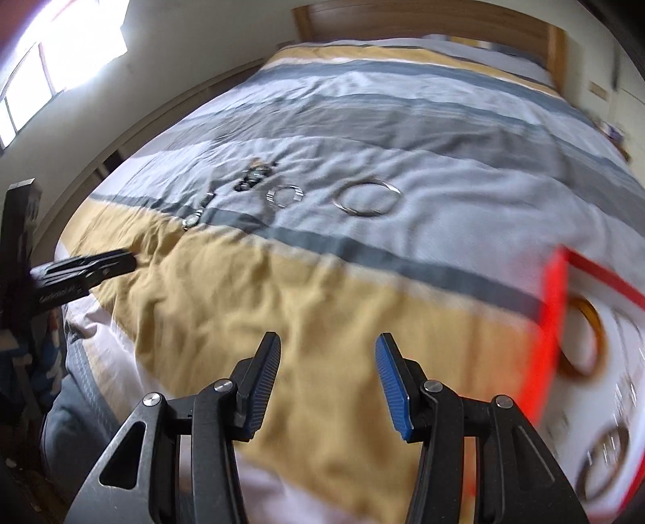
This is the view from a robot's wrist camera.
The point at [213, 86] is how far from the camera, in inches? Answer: about 50.5 in
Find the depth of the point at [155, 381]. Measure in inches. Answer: about 6.7 in
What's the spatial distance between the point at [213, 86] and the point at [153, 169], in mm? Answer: about 1453 mm
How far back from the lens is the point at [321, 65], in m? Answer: about 0.873 m
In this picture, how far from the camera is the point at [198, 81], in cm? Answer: about 115.8 cm
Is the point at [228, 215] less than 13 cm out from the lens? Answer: no
